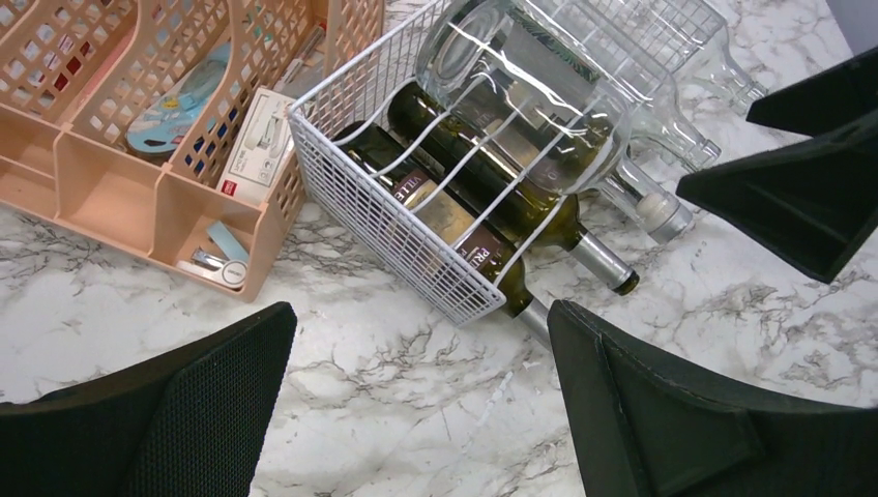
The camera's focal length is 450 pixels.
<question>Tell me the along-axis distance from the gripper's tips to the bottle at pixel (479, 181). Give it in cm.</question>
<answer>~24 centimeters</answer>
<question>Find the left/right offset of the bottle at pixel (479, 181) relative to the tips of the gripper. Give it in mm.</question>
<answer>43 millimeters right</answer>
